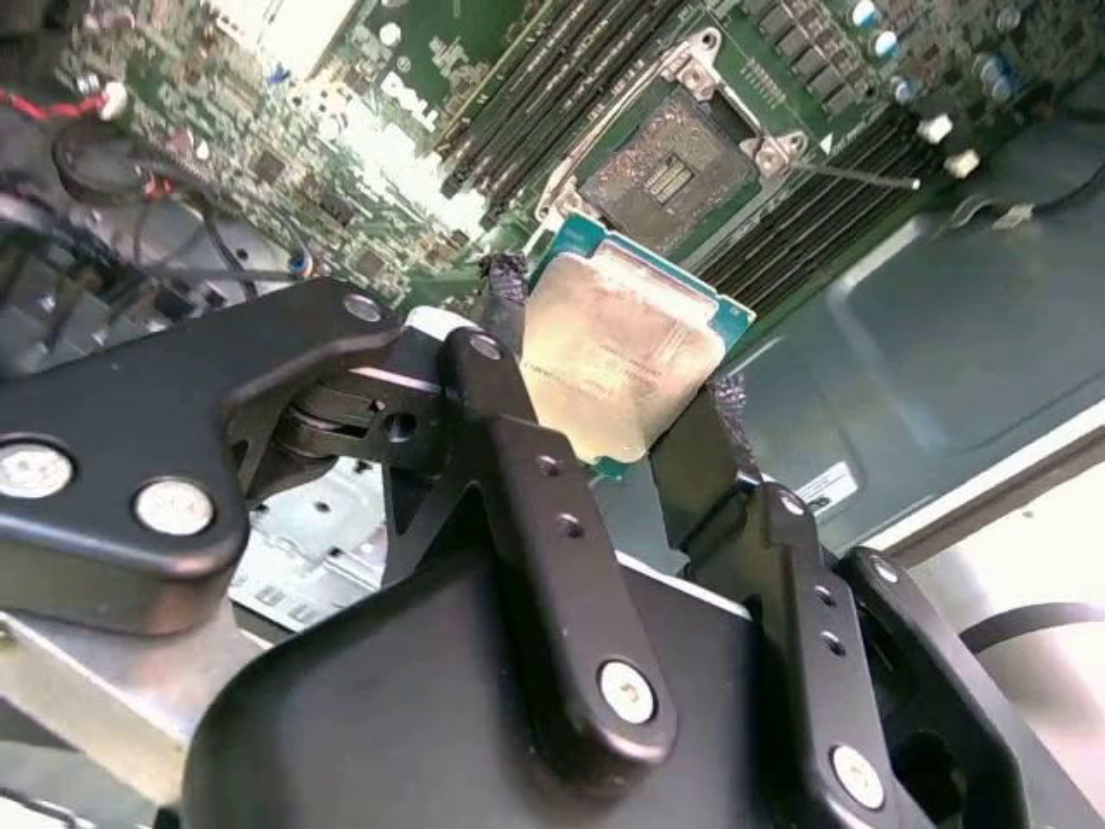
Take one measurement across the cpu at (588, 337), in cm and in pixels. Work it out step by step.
Real size ≈ 4.2 cm
Edges: (525, 300), (690, 398)
Size in pixels = √((690 - 525)² + (398 - 300)²) = 192 px
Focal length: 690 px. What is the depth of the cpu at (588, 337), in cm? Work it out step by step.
Distance = focal length · real size / size in pixels = 690 · 4.2 / 192 = 15.1 cm
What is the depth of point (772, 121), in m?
0.28
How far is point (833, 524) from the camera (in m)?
0.24
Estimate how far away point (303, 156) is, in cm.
29.4
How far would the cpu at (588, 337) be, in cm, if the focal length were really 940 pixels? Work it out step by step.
Distance = focal length · real size / size in pixels = 940 · 4.2 / 192 = 20.6 cm
